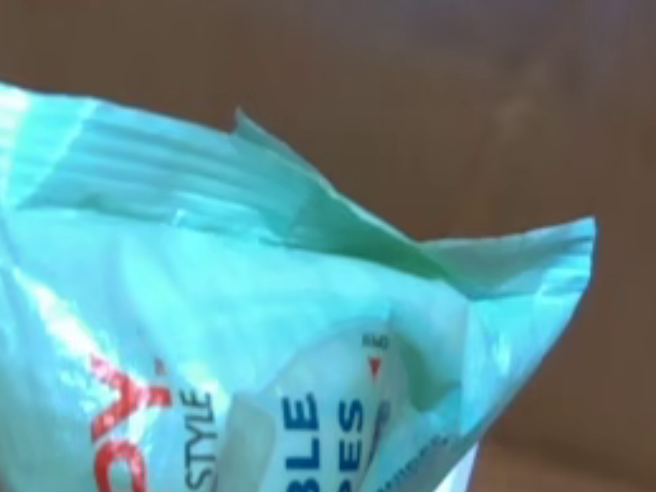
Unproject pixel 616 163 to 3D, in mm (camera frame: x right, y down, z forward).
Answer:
(73, -21, 227)

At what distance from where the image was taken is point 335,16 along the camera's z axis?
212 millimetres

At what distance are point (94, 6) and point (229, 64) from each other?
0.04 meters

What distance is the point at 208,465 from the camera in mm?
77

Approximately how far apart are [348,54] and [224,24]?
0.03 metres

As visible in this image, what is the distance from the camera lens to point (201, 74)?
0.23m

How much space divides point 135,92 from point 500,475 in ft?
0.54

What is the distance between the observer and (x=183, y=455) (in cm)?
7.7

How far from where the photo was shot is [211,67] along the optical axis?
0.736ft

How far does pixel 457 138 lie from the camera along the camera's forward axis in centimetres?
22.8

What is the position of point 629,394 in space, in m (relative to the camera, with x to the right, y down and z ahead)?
(0.096, 0.049, 0.279)

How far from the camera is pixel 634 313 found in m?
0.26

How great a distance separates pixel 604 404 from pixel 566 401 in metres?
0.01

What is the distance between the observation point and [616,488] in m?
0.28

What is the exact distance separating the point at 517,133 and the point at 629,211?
0.04 m

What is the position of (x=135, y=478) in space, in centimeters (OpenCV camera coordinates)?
(-1.9, 2.2, 7.6)

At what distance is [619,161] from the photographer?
22.6cm
